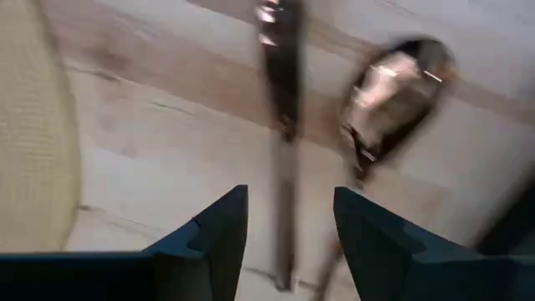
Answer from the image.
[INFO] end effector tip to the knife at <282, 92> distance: 5.1cm
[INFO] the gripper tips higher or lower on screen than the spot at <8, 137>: lower
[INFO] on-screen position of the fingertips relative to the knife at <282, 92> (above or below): below
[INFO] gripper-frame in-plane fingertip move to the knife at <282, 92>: left: 0.3cm / up: 3.7cm
